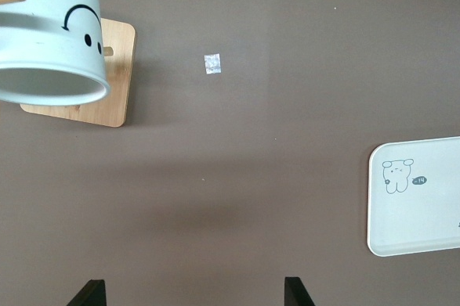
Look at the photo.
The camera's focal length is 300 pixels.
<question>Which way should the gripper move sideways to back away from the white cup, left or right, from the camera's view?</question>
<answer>Right.</answer>
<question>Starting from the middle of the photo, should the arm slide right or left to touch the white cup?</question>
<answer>Left.</answer>
